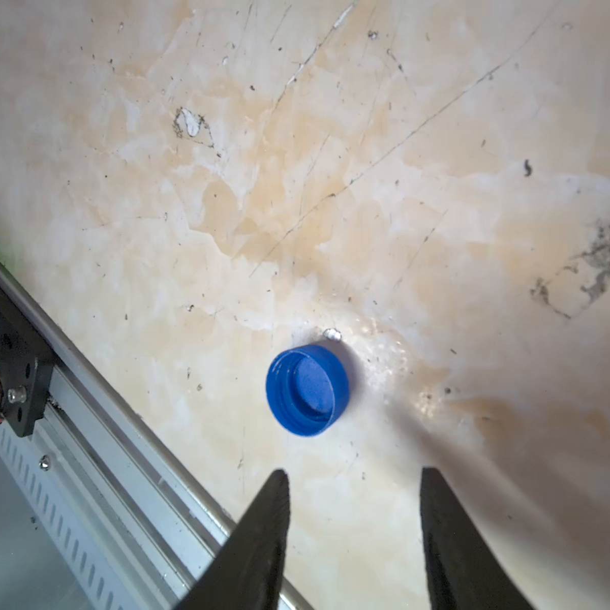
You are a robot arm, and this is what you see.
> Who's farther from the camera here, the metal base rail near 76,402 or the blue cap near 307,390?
The metal base rail.
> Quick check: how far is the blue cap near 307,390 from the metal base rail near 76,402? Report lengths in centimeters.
19.3 cm.
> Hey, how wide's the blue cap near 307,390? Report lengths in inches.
1.4 in.
